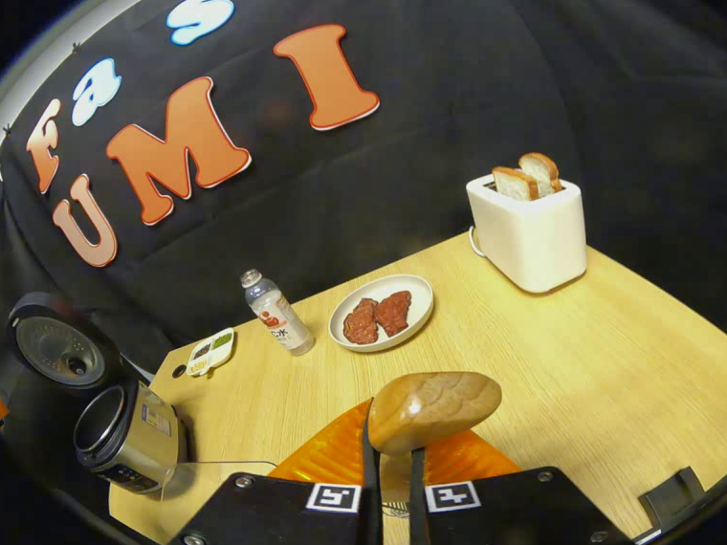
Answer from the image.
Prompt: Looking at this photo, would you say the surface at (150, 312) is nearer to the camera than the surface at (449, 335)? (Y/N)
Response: N

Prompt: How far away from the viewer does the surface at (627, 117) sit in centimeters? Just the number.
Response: 40.7

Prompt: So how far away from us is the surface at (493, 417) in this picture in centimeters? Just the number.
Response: 29.5

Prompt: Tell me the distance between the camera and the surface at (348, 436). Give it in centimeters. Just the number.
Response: 10.4

